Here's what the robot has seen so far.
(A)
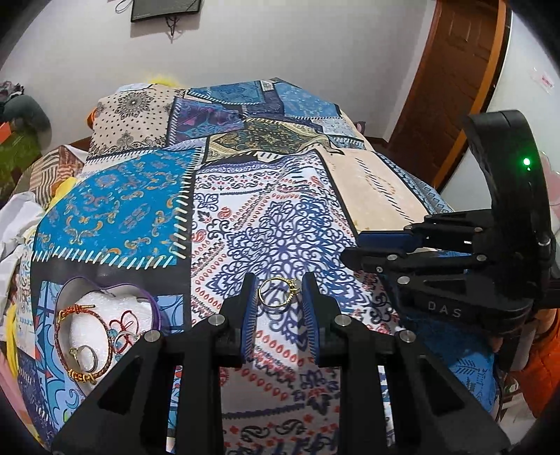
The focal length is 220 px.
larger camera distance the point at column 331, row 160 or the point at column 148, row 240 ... point at column 331, row 160
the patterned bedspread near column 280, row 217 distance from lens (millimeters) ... 192
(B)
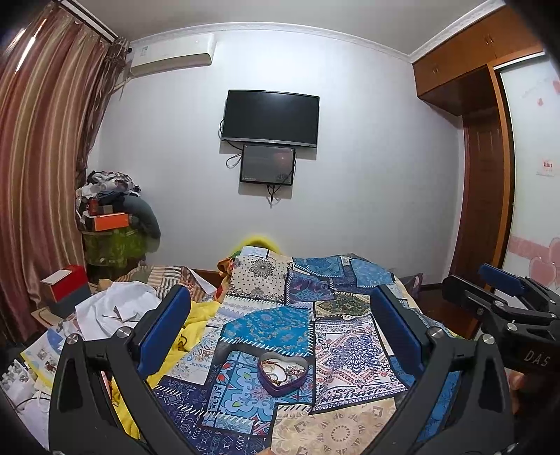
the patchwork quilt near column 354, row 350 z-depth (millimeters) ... 387
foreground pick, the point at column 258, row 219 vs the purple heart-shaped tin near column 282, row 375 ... purple heart-shaped tin near column 282, row 375
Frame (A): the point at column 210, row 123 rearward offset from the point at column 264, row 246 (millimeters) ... 333
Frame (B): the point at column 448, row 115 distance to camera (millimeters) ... 1609
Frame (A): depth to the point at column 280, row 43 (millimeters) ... 1013
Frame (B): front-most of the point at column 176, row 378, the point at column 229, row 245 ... point at column 176, row 378
